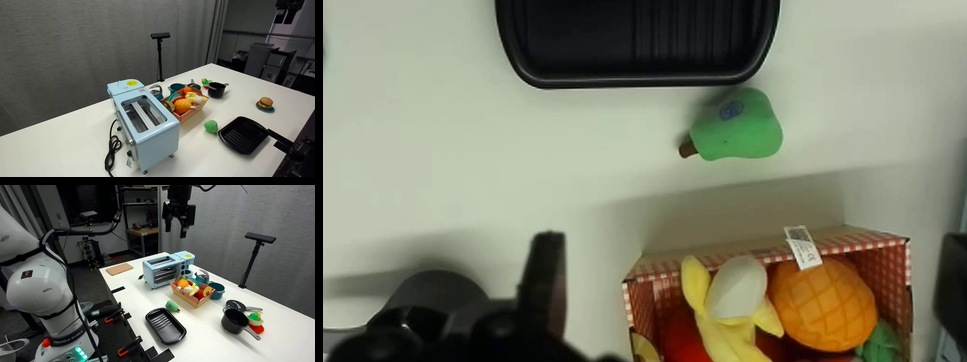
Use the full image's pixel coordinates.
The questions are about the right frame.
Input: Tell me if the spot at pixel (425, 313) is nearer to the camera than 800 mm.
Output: Yes.
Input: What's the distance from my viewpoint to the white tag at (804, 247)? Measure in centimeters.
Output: 62.2 cm.
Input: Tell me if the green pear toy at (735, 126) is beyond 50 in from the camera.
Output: No.
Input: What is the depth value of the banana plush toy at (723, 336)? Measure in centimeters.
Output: 62.1 cm.
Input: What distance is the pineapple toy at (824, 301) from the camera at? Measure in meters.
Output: 0.626 m.
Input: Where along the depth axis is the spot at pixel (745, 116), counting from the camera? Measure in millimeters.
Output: 637 mm.
